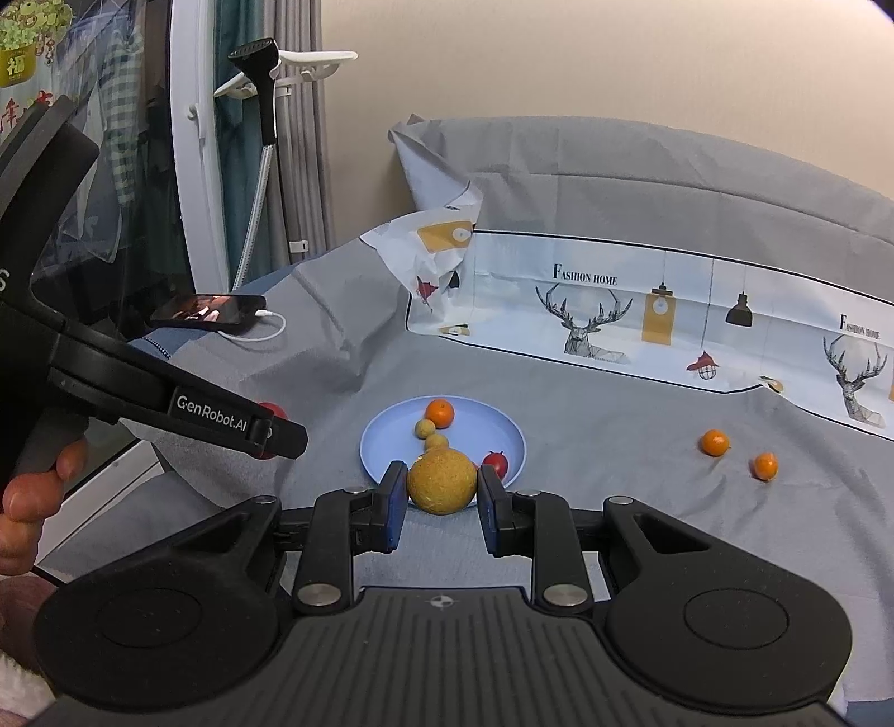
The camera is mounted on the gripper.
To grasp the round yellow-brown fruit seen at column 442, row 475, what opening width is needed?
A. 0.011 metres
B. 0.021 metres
B. 0.021 metres
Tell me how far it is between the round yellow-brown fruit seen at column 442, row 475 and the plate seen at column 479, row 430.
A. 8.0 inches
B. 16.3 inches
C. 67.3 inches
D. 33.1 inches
B. 16.3 inches
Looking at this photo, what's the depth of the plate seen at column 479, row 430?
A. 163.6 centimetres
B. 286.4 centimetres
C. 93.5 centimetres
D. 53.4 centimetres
D. 53.4 centimetres
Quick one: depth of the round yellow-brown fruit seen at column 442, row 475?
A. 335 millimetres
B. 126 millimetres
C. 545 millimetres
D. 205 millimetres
B. 126 millimetres
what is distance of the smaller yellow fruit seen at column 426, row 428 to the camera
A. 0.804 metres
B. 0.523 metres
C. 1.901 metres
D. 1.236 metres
B. 0.523 metres
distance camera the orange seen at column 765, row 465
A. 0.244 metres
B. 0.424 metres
B. 0.424 metres
